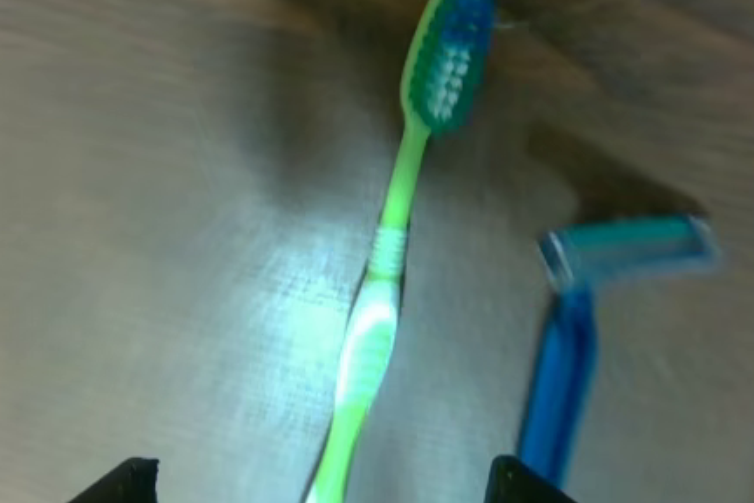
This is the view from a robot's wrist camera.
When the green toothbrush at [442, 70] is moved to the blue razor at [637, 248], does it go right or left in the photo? right
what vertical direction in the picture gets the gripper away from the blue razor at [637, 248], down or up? down
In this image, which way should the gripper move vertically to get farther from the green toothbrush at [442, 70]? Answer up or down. down
